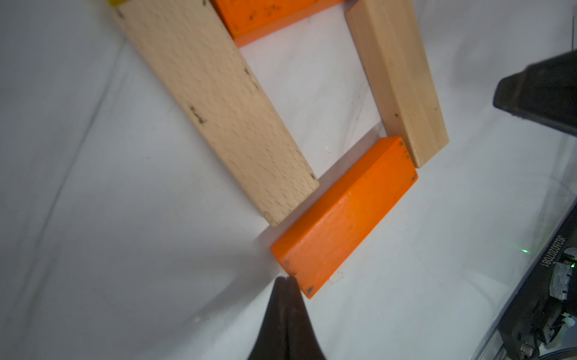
Q: Can you estimate how wide the orange block located at [321, 239] actually is?
A. 6 centimetres
B. 3 centimetres
C. 12 centimetres
D. 25 centimetres
A: B. 3 centimetres
Q: Estimate the actual length of the orange block located at [321, 239].
A. 47 centimetres
B. 15 centimetres
C. 27 centimetres
D. 9 centimetres
A: D. 9 centimetres
Q: Find the distance between the orange block located at [321, 239] and the camera.
A. 14 centimetres
B. 10 centimetres
C. 21 centimetres
A: B. 10 centimetres
